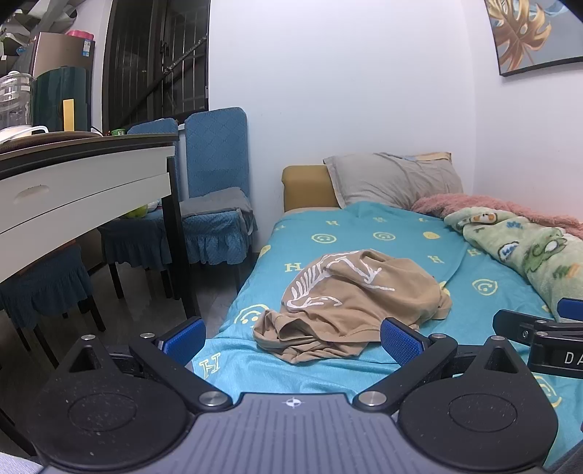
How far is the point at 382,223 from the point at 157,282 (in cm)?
122.7

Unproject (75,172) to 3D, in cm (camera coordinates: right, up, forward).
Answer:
(-42.7, 16.0, 38.4)

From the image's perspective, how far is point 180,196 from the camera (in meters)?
1.465

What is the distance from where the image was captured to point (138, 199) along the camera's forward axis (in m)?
0.628

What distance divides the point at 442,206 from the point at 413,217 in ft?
0.471

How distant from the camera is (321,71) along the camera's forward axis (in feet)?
3.903

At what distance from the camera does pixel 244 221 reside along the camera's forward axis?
1204 mm

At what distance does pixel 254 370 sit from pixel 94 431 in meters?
0.337

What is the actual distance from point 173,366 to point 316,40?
1587mm

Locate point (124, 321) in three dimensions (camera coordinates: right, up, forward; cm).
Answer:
(-80.1, -31.5, 107.4)

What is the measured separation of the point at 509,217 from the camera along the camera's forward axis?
2.356 ft

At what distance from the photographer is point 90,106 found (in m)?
1.324

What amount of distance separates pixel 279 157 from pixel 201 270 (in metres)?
0.776

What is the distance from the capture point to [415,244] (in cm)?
79.8

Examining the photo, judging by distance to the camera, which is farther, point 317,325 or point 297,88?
point 297,88

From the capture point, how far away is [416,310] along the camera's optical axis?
1.312ft

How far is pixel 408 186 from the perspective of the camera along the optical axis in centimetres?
115.1

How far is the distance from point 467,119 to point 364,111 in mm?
627

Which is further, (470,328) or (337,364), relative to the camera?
(470,328)

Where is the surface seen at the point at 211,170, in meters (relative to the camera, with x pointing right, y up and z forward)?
(-0.452, 0.461, 1.391)

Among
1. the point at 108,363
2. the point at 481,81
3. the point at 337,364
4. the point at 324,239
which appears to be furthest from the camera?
the point at 481,81

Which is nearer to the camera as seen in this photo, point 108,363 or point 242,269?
point 108,363

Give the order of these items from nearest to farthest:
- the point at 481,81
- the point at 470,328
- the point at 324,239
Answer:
the point at 470,328, the point at 324,239, the point at 481,81
